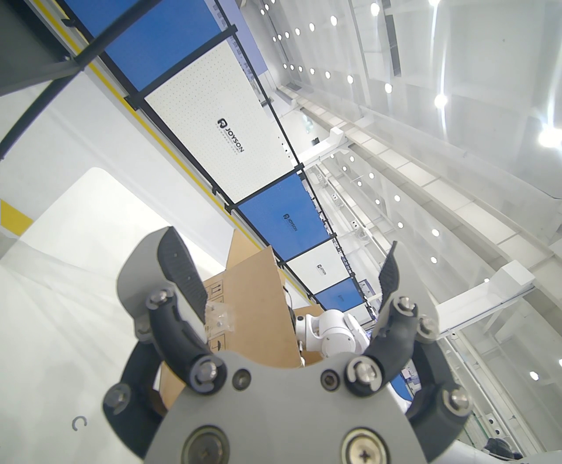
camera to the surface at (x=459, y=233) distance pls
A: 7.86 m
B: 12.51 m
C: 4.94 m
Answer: A
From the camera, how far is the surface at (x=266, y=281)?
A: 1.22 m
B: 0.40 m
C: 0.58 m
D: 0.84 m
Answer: B
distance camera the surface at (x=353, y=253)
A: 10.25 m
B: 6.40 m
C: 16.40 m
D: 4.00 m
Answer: A
